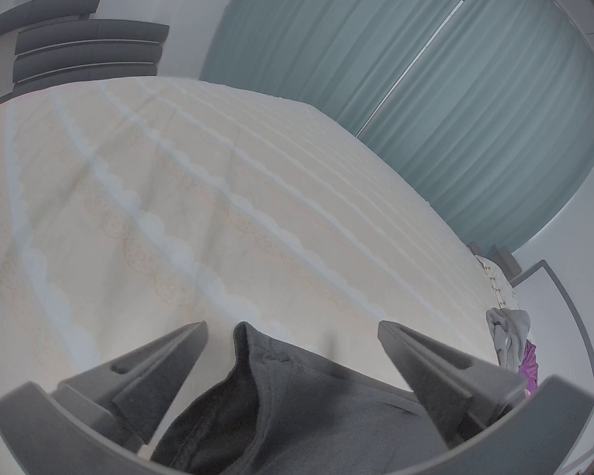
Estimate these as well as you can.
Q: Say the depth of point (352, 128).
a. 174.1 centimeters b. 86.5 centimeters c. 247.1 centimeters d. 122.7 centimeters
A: d.
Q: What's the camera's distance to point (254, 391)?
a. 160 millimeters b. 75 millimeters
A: b.
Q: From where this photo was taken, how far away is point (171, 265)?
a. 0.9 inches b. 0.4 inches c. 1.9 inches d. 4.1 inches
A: d.
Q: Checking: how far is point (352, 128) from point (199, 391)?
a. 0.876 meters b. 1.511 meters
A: b.
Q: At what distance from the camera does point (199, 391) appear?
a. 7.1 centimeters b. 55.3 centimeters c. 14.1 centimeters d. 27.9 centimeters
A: a.
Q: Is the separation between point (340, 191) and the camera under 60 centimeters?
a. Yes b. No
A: a.
